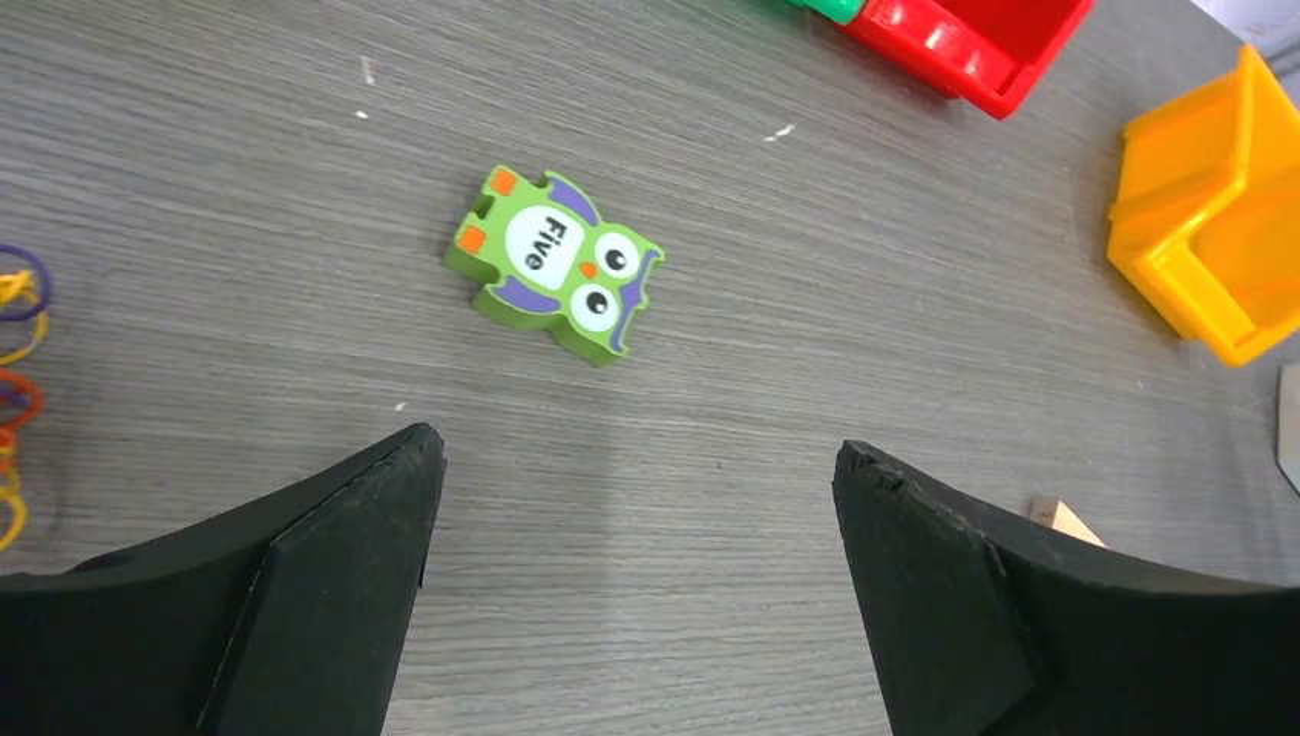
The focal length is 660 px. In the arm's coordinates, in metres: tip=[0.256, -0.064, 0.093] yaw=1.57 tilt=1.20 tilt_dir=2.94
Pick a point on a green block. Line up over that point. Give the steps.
Green block: at (561, 264)
Spot straight below the gripper: (518, 486)
Gap right in the image ≈ 0.005 m
Gap up in the image ≈ 0.074 m
Image right, in the arm's axes = (cos(yaw), sin(yaw)) = (cos(1.57), sin(1.57)) = (0.001, 1.000)
Image up, in the arm's axes = (-sin(yaw), cos(yaw)) = (-1.000, 0.001)
Move = gap right · image right + gap up · image up = 0.005 · (0.001, 1.000) + 0.074 · (-1.000, 0.001) = (-0.074, 0.005) m
Target = tip + move = (0.256, -0.064) + (-0.074, 0.005) = (0.182, -0.059) m
Length of the move = √((-0.074)² + 0.005²) = 0.074 m
Lined up before the move (within 0.02 m)? 0.074 ≥ 0.02, so no
